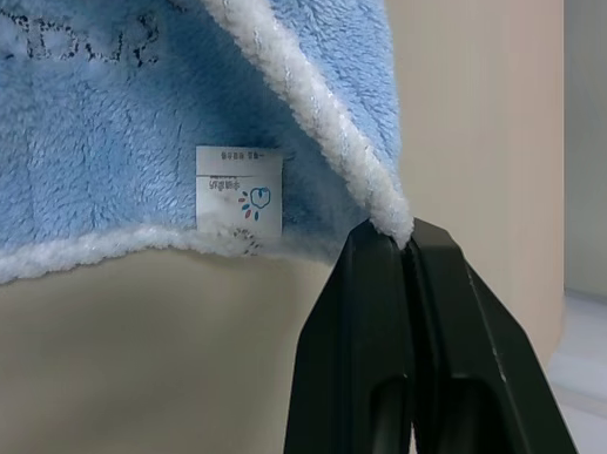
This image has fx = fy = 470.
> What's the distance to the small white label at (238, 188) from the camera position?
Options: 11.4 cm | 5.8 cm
11.4 cm
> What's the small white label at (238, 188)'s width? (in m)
0.020 m
